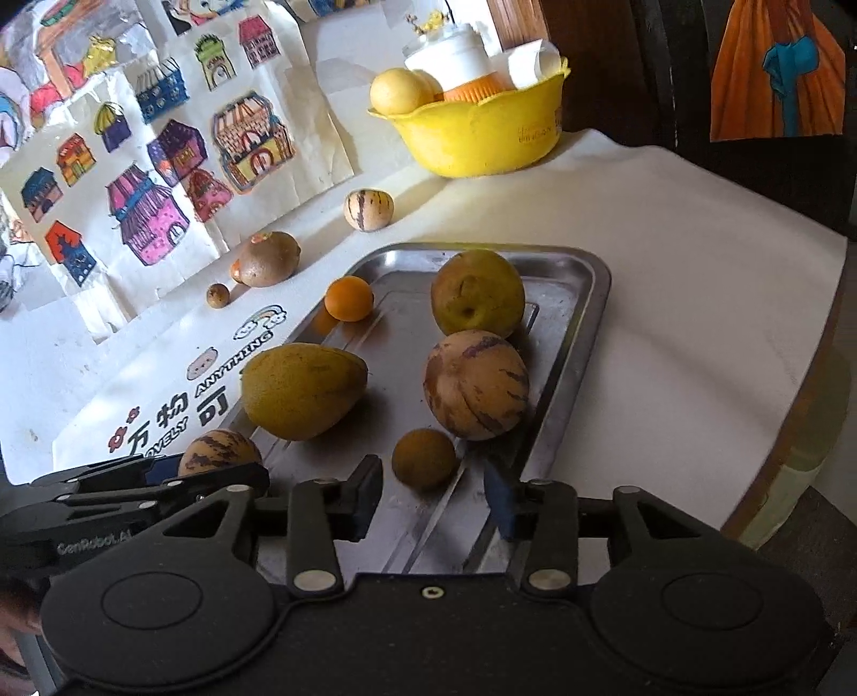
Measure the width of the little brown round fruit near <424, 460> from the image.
2.9 cm.
